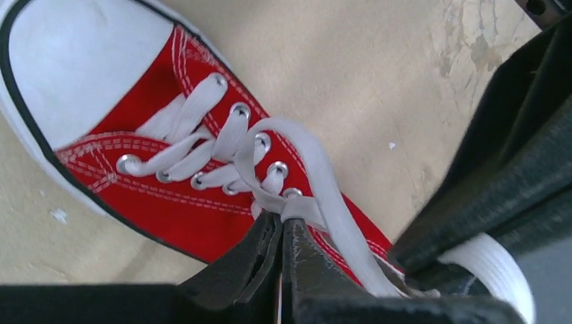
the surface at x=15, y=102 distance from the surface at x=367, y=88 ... 19.6 cm
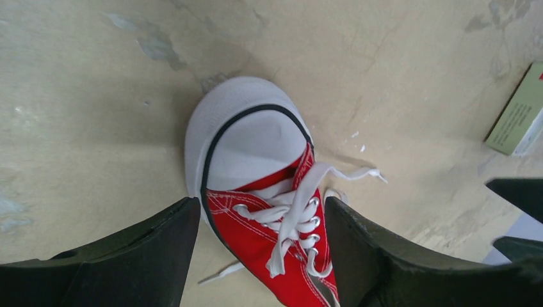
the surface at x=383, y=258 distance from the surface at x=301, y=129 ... 10.2 cm
